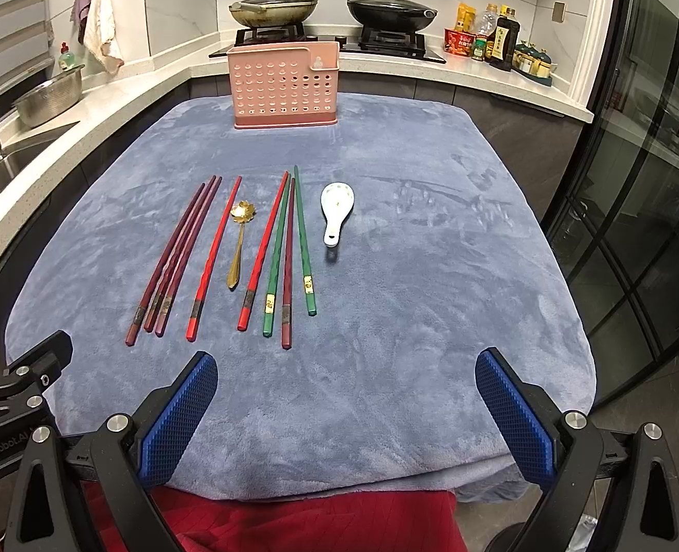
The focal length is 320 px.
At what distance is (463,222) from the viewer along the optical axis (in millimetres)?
362

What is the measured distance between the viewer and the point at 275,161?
436 millimetres

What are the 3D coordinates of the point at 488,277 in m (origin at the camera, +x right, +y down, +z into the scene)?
(0.154, 0.002, 0.307)

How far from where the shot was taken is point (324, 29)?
3.534 feet

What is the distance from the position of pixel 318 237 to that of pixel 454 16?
137.8 centimetres

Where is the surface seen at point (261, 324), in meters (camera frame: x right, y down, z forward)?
(-0.067, 0.041, 0.268)

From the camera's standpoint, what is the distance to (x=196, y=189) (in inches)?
15.36

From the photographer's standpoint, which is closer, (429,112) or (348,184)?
(348,184)

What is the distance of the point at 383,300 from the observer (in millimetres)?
287

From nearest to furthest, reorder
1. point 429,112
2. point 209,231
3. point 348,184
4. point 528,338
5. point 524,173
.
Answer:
point 528,338 < point 209,231 < point 348,184 < point 429,112 < point 524,173

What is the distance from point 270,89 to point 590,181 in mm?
1151

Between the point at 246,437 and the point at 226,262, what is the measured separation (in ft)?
0.577

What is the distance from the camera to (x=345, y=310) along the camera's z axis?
0.915ft

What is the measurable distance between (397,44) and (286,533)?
124.5 centimetres

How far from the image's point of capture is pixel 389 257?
320 millimetres

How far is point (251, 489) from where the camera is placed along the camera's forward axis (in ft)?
0.598

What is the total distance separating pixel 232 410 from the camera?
21.6 centimetres

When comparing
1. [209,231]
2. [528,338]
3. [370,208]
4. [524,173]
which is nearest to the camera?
[528,338]

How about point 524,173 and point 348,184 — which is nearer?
point 348,184

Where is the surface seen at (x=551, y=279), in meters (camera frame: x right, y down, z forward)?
(0.241, 0.005, 0.308)

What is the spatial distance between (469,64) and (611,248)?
0.810 meters

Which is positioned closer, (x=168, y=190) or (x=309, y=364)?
(x=309, y=364)

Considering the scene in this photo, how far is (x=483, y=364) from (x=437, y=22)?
1.517 m
